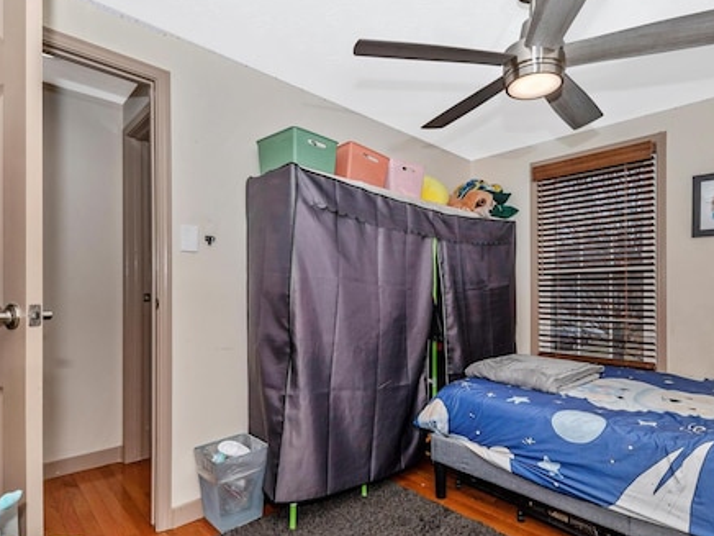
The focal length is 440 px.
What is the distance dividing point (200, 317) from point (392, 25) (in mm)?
1719

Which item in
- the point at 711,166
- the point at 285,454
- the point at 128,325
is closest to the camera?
the point at 285,454

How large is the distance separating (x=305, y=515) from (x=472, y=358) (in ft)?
4.62

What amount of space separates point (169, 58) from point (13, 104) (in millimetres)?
1283

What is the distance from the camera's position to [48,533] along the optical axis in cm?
227

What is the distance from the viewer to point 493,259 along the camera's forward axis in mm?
3206

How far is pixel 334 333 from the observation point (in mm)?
2233

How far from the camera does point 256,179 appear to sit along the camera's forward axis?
2463 mm

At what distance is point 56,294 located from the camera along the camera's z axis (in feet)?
9.75

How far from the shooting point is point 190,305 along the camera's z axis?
2.35m

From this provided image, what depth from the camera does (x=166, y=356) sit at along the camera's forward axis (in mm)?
2272

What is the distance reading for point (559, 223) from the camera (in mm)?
3332

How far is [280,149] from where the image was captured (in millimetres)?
2400

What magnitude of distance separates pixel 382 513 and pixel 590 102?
86.4 inches

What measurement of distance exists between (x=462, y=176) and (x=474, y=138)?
19.6 inches

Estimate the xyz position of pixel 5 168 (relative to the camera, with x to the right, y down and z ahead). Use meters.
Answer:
(-0.89, -0.25, 1.27)

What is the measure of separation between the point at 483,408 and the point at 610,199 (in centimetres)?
193

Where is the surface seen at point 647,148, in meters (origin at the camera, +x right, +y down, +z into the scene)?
(1.99, -0.81, 2.86)

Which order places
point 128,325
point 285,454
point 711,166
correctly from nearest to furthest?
point 285,454, point 711,166, point 128,325

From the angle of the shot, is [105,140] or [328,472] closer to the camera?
[328,472]

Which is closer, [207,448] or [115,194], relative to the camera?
[207,448]

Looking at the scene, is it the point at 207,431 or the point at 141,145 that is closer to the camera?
the point at 207,431

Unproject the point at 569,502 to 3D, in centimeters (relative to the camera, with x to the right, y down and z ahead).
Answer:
(94, 104, 181)
